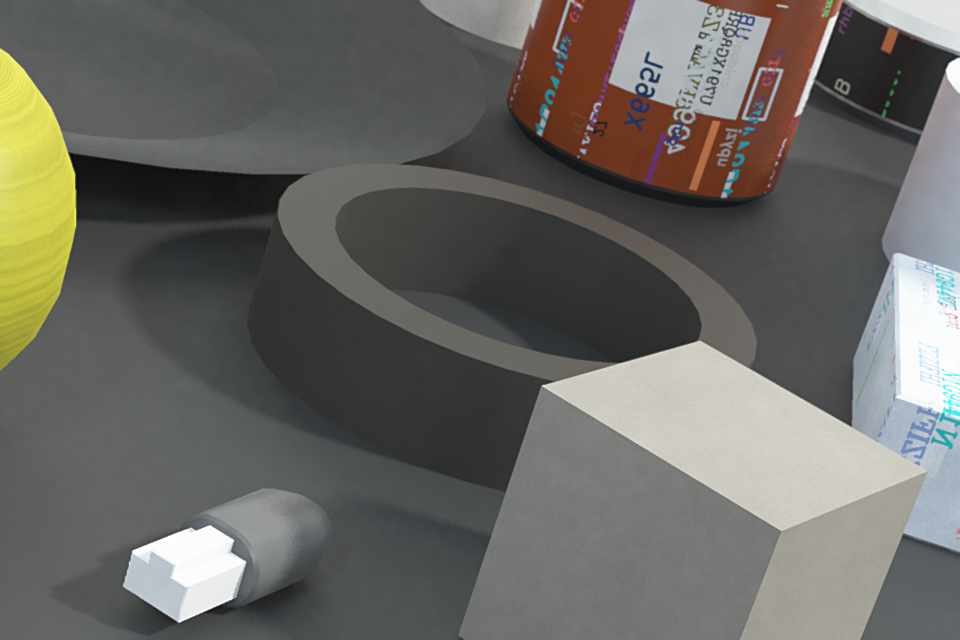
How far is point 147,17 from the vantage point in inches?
26.17

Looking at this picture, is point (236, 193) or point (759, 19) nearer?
point (236, 193)

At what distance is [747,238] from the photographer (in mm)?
658

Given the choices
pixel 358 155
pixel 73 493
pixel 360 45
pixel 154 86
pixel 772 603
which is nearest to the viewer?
pixel 772 603

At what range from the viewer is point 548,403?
41.8 cm

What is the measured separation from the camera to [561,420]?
1.367 feet

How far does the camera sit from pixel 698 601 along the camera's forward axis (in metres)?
0.406

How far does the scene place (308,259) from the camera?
19.64 inches

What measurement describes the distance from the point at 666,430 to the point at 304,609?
0.217ft

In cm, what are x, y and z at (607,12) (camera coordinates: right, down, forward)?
(3.1, -7.5, 64.8)

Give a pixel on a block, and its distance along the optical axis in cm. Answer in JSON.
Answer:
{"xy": [689, 512], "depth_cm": 40.5}

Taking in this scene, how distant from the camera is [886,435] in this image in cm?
51.5

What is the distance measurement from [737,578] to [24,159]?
13.0cm

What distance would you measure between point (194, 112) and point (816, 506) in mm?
249

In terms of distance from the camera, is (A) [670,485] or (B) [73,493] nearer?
(A) [670,485]

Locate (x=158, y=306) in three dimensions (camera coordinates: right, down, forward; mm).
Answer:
(-63, -3, 519)

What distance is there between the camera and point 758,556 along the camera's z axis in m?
0.398

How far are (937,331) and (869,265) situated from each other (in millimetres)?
116
